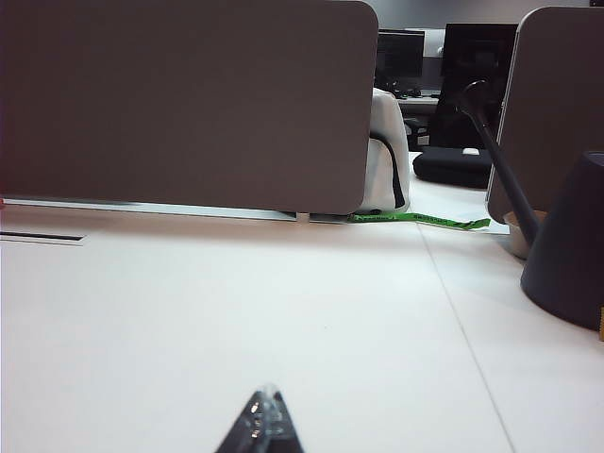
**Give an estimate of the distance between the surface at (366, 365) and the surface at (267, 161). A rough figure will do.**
Straight line: 40 centimeters.

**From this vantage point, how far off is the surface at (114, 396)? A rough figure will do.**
Its depth is about 35 centimeters.

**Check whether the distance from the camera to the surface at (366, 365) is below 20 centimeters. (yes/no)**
no

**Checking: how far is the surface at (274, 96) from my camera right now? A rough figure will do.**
Approximately 65 centimeters.

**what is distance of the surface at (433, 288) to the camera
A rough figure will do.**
The camera is 53 centimeters from the surface at (433, 288).

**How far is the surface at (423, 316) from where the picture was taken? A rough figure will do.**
47 centimeters from the camera.

